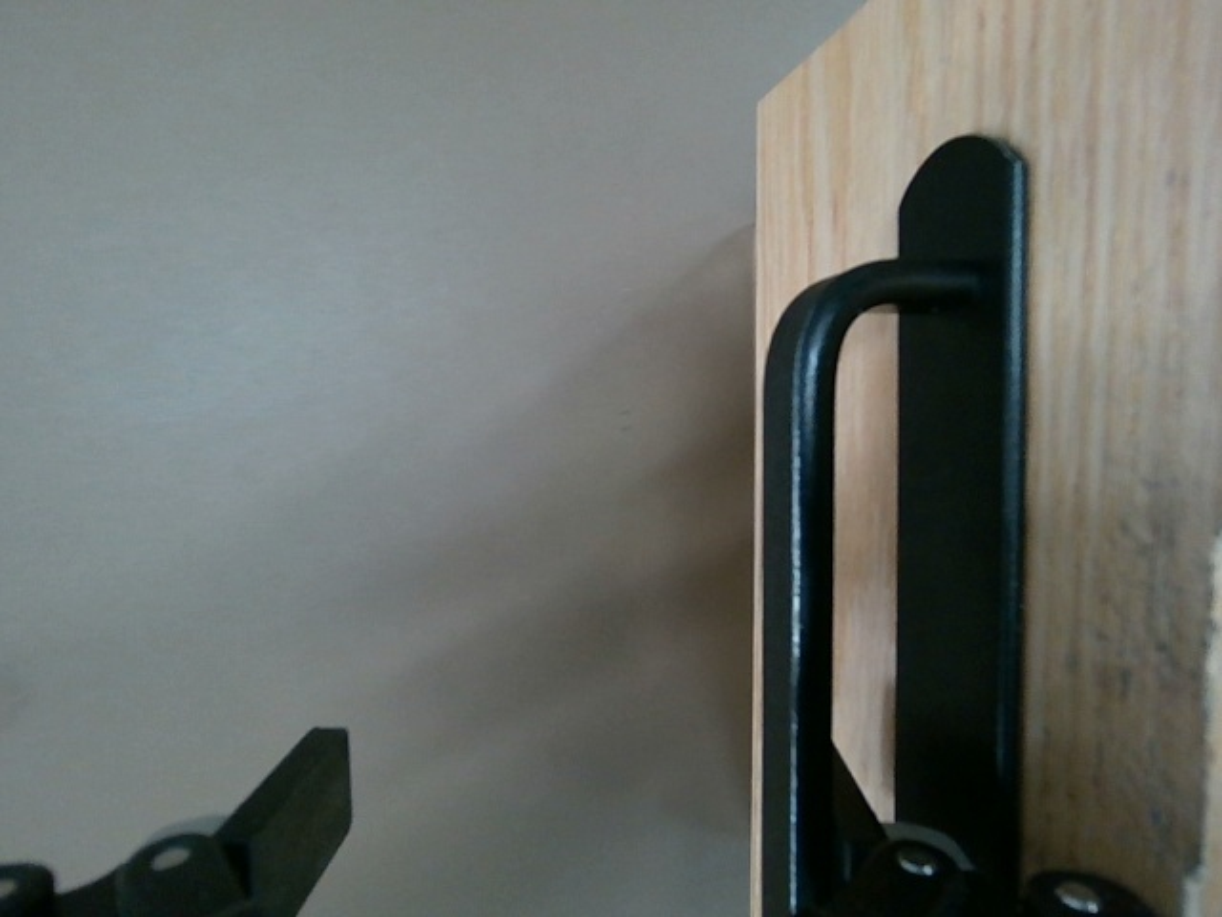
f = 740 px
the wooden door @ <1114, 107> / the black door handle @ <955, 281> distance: 1.1 inches
